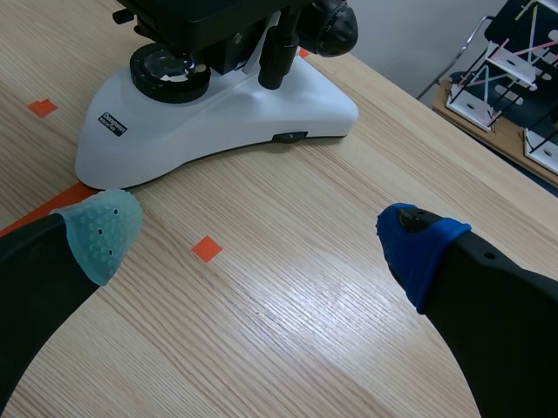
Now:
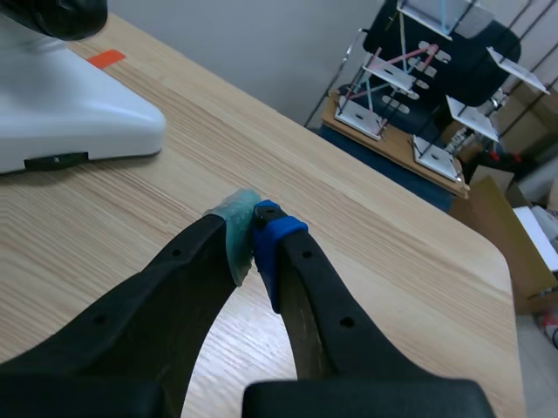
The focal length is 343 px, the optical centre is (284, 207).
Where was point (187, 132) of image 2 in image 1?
[359, 119]
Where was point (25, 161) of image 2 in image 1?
[274, 135]
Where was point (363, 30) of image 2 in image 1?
[487, 18]
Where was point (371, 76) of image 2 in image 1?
[491, 66]
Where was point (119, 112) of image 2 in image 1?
[333, 104]
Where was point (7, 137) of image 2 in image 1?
[274, 119]
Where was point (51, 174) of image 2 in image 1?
[280, 145]
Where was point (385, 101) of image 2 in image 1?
[499, 92]
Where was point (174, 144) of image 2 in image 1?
[352, 128]
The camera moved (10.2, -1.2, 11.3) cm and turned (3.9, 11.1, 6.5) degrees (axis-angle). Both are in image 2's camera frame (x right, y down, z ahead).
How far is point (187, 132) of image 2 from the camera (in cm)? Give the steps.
In image 1: (359, 119)
Lens distortion: small
Without the rotation = (359, 119) rotated by (-3.9, -11.1, -6.5) degrees = (282, 141)
Disparity in x = 282 - 187 = 95 px
Pixels from centre = 282 - 284 = -2 px
Depth = (focal length * move right - pixels from centre * move ahead) / disparity = (343 * 10.2 - (-2) * 11.3) / 95 = (3498.6 - (-22.6)) / 95 = 3521.2 / 95 = 37.1 cm
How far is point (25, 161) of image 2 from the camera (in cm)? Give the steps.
In image 1: (274, 135)
Lens distortion: small
Without the rotation = (274, 135) rotated by (-3.9, -11.1, -6.5) degrees = (200, 163)
Disparity in x = 200 - 25 = 175 px
Pixels from centre = 200 - 284 = -84 px
Depth = (focal length * move right - pixels from centre * move ahead) / disparity = (343 * 10.2 - (-84) * 11.3) / 175 = (3498.6 - (-949.2)) / 175 = 4447.8 / 175 = 25.4 cm
